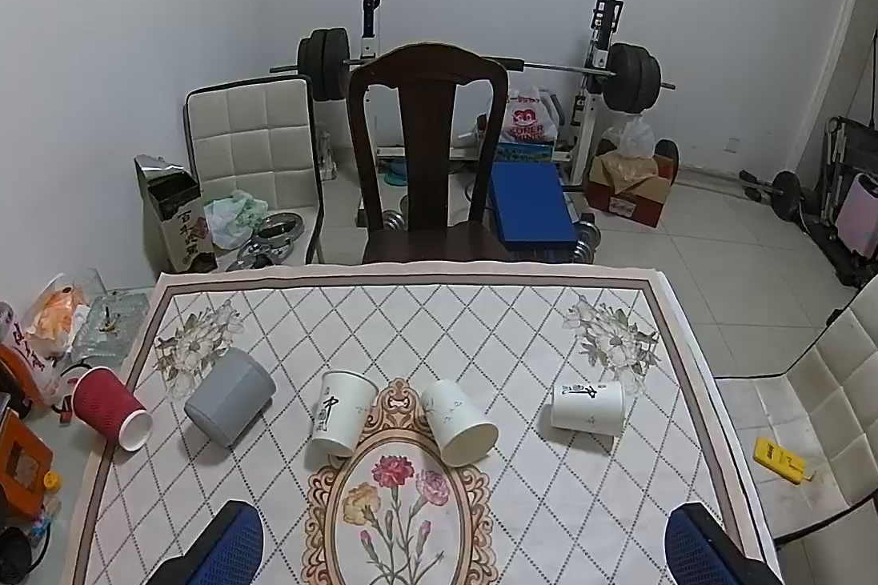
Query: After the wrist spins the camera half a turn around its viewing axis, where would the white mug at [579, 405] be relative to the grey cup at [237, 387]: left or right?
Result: Left.
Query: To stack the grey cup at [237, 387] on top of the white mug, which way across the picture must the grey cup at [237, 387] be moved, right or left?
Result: Right.
